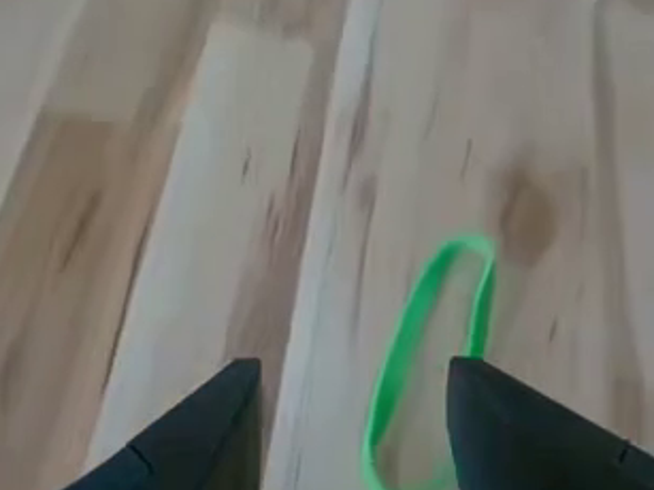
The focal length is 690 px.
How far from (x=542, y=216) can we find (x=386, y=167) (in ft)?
0.163

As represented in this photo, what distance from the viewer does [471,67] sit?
0.238 metres

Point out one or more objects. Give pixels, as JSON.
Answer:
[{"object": "green band", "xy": [424, 373]}]

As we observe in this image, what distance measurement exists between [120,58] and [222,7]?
40mm

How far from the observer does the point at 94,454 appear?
0.166 meters

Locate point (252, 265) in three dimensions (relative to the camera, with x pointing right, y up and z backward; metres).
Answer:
(-0.021, -0.006, -0.195)

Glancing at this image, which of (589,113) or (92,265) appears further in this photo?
(589,113)

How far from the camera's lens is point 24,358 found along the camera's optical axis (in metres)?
0.174

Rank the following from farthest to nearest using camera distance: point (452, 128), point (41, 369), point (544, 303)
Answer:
point (452, 128) → point (544, 303) → point (41, 369)

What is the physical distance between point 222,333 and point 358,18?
0.124 m

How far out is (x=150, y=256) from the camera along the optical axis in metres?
0.192

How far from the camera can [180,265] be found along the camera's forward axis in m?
0.192

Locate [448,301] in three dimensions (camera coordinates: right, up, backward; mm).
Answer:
(34, -16, -197)

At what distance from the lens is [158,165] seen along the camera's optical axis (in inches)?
8.12

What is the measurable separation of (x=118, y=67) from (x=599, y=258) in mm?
161

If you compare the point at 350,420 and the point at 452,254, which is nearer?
the point at 350,420

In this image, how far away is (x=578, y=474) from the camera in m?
0.068

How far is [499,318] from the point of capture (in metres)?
0.197
